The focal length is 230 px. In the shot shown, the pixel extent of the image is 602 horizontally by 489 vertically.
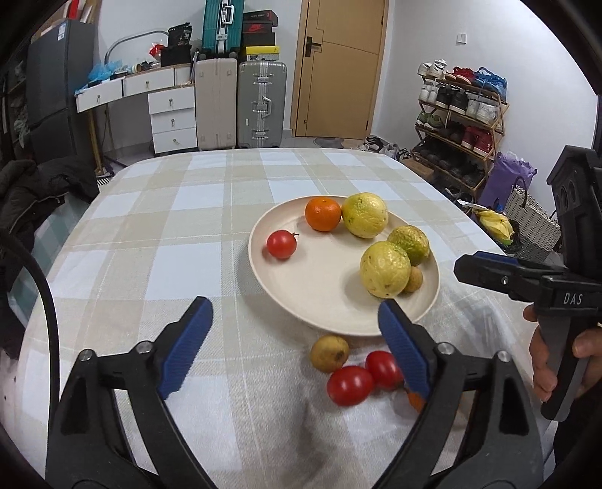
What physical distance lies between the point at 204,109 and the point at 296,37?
1.733 metres

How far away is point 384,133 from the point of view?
9.953 feet

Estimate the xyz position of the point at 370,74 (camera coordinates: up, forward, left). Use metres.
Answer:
(2.387, 2.665, -1.117)

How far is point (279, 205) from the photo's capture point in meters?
0.317

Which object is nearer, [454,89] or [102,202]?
[102,202]

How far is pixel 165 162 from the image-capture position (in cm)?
49.5

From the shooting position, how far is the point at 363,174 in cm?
50.9

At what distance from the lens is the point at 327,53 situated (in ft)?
7.822

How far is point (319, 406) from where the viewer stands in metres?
0.150

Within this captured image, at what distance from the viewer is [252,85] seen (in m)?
1.691

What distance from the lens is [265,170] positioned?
1.562 feet

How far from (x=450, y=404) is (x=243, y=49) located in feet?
8.124

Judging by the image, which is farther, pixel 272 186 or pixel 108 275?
pixel 272 186

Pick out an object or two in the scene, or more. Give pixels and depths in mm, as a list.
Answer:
- shoe rack (458, 124): 1463 mm
- cream plate (301, 270): 264 mm
- small brown fruit (412, 279): 234 mm
- tomato (280, 245): 260 mm

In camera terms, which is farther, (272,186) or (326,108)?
(326,108)

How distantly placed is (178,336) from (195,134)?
214.9 centimetres

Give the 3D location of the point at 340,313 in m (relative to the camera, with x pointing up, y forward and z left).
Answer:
(-0.078, 0.222, -0.046)

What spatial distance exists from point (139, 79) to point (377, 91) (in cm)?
314.8
